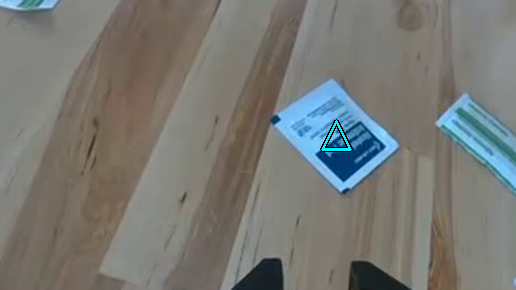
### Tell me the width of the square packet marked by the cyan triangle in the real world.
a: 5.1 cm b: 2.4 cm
a

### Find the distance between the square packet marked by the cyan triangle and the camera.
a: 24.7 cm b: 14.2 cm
a

